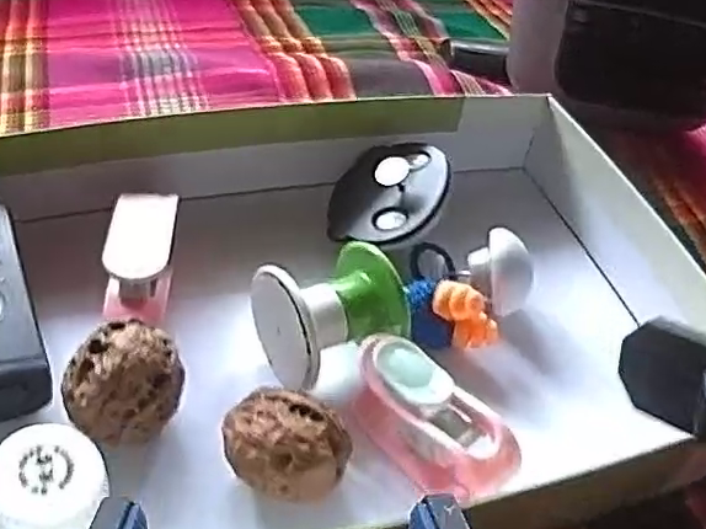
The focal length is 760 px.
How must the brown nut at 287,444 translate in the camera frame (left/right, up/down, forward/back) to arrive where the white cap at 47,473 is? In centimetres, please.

5 centimeters left, 1 centimeter down, 1 centimeter back

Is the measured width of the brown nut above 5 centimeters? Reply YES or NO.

NO

